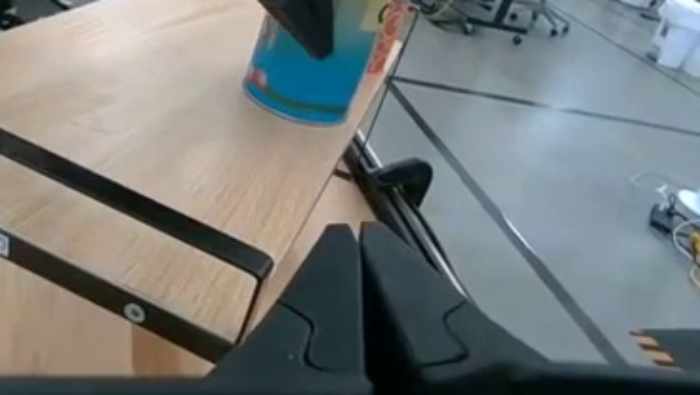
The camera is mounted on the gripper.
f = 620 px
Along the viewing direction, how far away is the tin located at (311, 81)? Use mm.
That's 346mm.
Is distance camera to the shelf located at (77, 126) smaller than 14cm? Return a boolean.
false
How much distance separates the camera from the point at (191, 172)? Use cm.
Roughly 27.4cm.
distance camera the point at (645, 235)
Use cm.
That's 253.3cm.
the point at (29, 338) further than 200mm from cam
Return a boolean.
true
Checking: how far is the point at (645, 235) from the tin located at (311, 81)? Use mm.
Around 2479mm, point to point.
